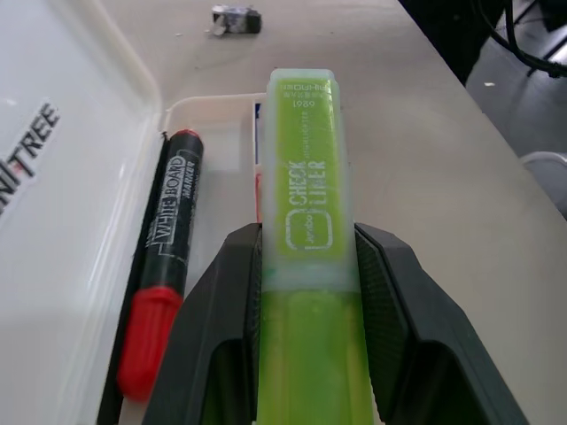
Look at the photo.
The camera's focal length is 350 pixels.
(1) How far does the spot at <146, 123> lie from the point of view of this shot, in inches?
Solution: 6.6
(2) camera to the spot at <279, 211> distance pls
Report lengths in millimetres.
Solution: 92
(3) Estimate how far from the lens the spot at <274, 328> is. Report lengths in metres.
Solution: 0.079
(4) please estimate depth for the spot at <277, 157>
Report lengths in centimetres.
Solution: 10.1
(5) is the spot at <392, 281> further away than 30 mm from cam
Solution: Yes.
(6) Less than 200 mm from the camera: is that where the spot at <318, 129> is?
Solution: Yes.
